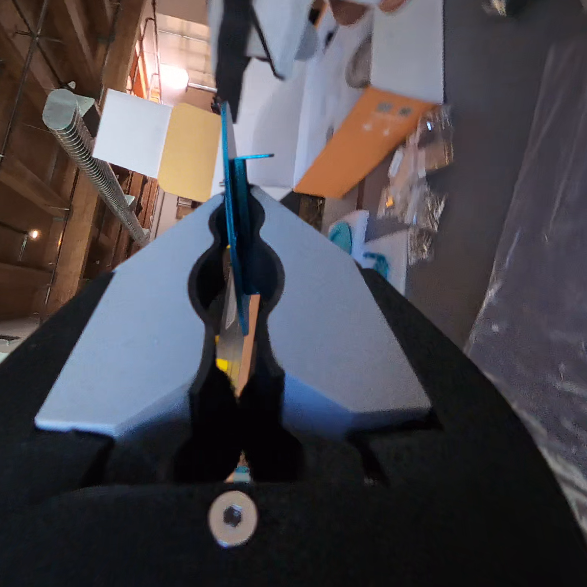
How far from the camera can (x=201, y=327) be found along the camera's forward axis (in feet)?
0.264

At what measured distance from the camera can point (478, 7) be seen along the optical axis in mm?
407

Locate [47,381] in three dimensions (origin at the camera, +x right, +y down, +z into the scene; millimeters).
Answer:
(-42, 14, 68)

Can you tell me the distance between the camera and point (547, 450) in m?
0.297

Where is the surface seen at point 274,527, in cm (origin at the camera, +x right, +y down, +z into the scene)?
(-0.3, 2.7, 5.4)

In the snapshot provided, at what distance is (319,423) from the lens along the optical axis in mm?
72

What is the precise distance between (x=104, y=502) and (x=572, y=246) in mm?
317

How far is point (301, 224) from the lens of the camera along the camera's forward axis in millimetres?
112

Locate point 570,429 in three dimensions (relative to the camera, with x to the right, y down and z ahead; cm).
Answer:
(16.1, 7.6, 28.4)

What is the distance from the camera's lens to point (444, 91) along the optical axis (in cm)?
44.7

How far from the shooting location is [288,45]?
0.136 metres

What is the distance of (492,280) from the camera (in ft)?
1.153

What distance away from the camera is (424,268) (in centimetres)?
44.8
